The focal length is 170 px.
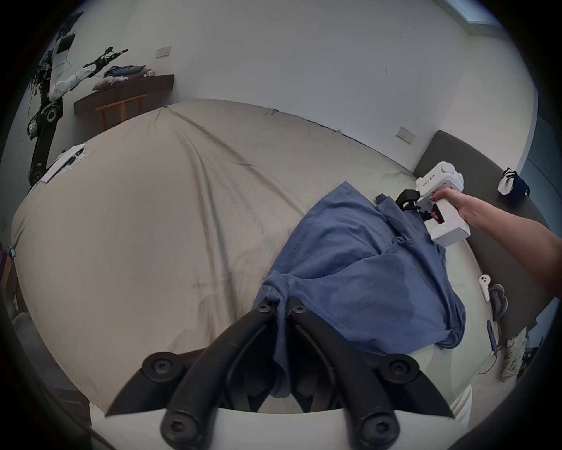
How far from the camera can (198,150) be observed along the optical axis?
1.204ft

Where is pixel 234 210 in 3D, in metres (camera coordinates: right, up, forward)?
(-0.075, 0.024, 0.258)

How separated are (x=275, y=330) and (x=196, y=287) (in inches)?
4.77

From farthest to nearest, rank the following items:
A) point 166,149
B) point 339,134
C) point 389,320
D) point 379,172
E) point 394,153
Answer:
point 394,153, point 339,134, point 379,172, point 166,149, point 389,320

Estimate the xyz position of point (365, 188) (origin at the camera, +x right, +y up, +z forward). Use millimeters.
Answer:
(260, 117, 469)

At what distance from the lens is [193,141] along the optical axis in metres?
0.401

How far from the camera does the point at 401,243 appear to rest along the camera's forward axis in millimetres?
284

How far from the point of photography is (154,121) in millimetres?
489

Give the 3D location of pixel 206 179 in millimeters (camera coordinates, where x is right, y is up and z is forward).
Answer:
(-144, 89, 293)

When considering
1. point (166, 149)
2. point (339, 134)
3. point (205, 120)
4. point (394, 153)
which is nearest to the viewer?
point (166, 149)

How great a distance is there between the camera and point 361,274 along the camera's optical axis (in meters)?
0.208

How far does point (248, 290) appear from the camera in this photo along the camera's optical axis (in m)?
0.178

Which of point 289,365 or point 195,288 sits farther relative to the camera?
point 195,288

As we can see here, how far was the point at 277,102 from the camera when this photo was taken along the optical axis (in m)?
1.022

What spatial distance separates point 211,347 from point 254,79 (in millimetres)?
1412

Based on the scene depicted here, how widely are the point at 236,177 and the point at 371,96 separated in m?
1.258

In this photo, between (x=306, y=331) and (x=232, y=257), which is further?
(x=232, y=257)

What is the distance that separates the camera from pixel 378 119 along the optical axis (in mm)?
974

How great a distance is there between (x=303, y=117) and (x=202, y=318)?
4.357 feet

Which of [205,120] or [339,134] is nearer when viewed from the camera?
[205,120]

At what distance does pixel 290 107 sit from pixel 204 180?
1108 mm

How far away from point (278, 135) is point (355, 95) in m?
0.851

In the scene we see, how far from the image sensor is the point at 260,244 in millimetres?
226
